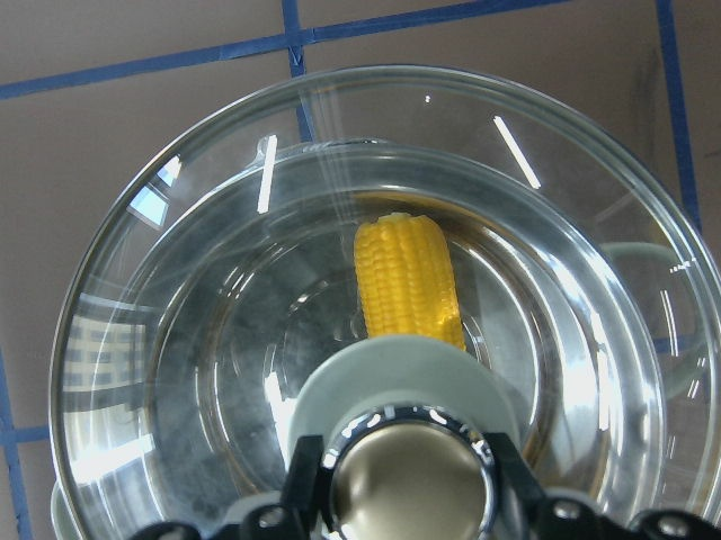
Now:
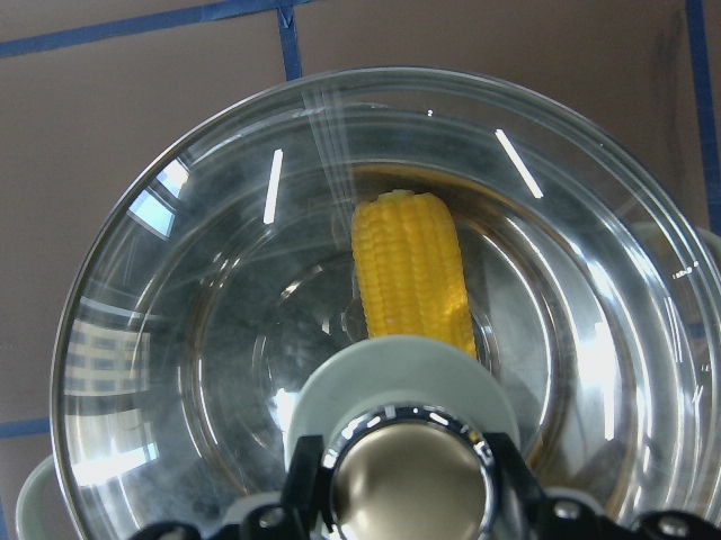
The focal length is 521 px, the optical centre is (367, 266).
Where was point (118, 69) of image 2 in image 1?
[144, 102]
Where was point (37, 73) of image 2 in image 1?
[71, 106]
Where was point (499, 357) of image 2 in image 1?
[490, 364]
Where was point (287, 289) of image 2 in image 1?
[296, 302]
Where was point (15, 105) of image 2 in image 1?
[50, 134]
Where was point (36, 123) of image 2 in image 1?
[69, 150]
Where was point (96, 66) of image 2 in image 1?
[124, 100]
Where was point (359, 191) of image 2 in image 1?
[361, 214]
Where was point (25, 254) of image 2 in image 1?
[55, 270]
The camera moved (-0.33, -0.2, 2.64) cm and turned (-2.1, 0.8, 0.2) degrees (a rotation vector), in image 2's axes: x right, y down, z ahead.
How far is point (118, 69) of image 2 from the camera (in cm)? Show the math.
In image 1: (144, 102)
Lens distortion: small
With the camera's turn undone = (144, 102) rotated by (2.1, -0.8, -0.2) degrees = (132, 80)
Disparity in x = 132 - 118 = 14 px
Pixels from centre = 132 - 367 = -235 px
Depth = (focal length × move right - pixels from centre × move ahead) / disparity = (521 × (-0.33) - (-235) × 2.64) / 14 = (-171.93 - (-620.4)) / 14 = 448.47 / 14 = 32.0 cm
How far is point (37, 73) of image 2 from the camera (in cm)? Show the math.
In image 1: (71, 106)
Lens distortion: small
With the camera's turn undone = (71, 106) rotated by (2.1, -0.8, -0.2) degrees = (57, 85)
Disparity in x = 57 - 37 = 20 px
Pixels from centre = 57 - 367 = -310 px
Depth = (focal length × move right - pixels from centre × move ahead) / disparity = (521 × (-0.33) - (-310) × 2.64) / 20 = (-171.93 - (-818.4)) / 20 = 646.47 / 20 = 32.3 cm
